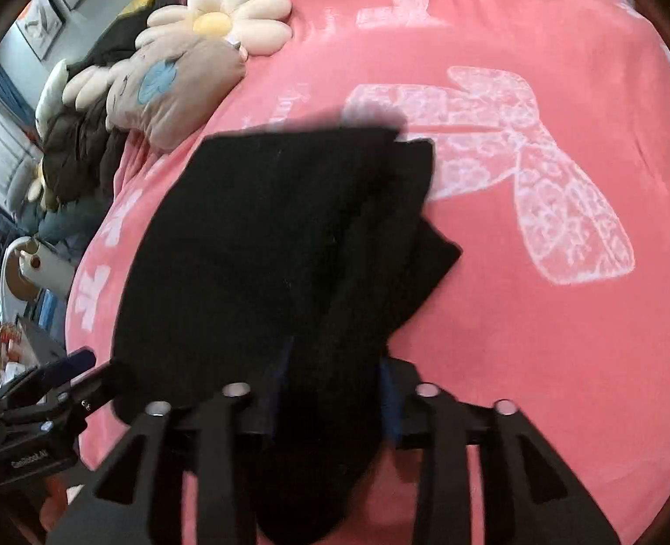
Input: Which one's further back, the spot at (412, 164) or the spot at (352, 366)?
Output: Depth comparison of the spot at (412, 164) and the spot at (352, 366): the farther is the spot at (412, 164).
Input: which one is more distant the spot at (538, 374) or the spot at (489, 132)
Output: Measured from the camera, the farther of the spot at (538, 374) and the spot at (489, 132) is the spot at (489, 132).
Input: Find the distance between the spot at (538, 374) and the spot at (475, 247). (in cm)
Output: Taking depth into account, the spot at (538, 374) and the spot at (475, 247) are 7.7 centimeters apart.
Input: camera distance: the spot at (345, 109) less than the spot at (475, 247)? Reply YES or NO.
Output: NO.
